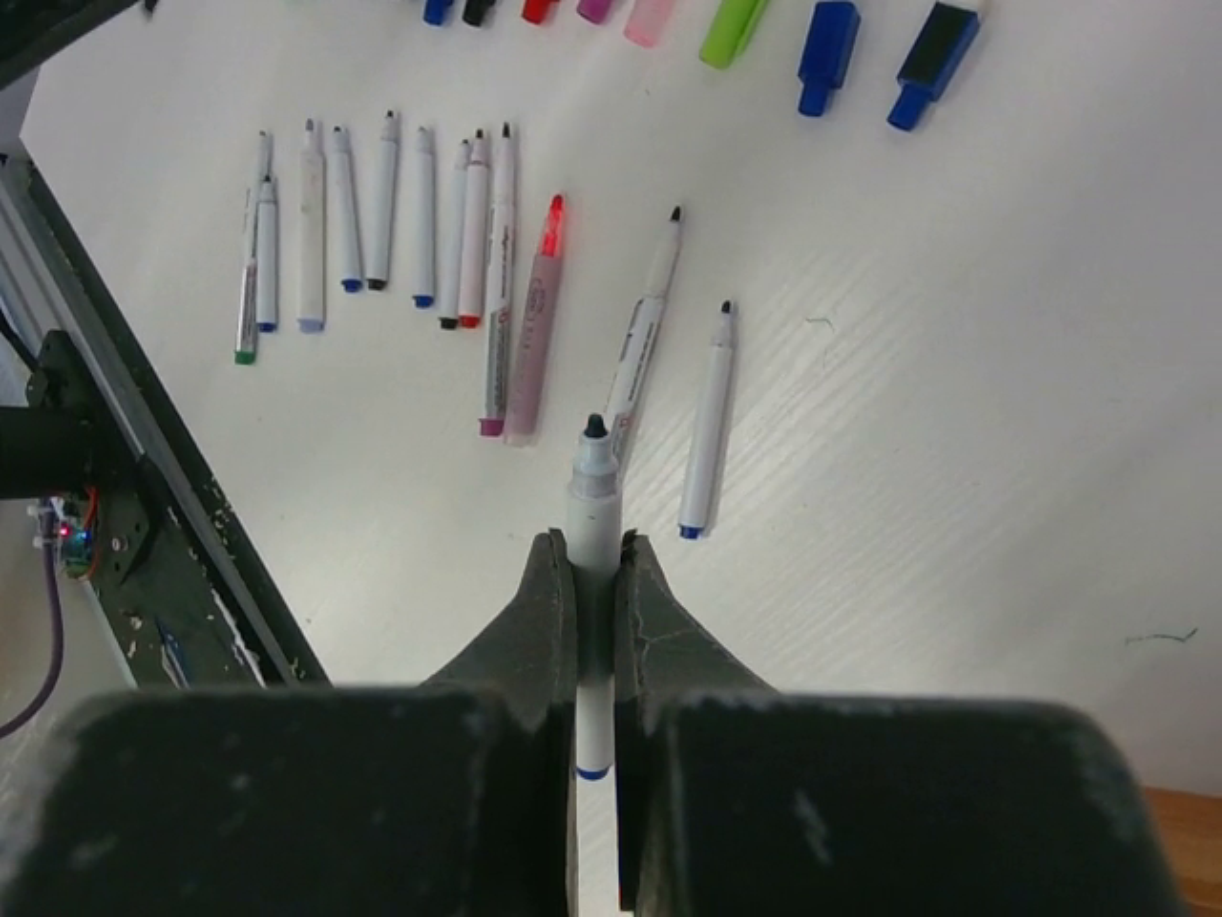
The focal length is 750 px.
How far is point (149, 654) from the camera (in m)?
0.487
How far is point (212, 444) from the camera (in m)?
0.454
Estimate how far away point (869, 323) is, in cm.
24.5
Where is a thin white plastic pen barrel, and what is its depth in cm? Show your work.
Pixel: (340, 148)
Edge pixels: (336, 127), (352, 290)
Size in the image = sqrt((352 - 336)**2 + (290 - 127)**2) = 164 px
Actual size ~ 8.6 cm
Distance from the camera = focal length * actual size / size in the image = 750 * 8.6 / 164 = 39.3 cm
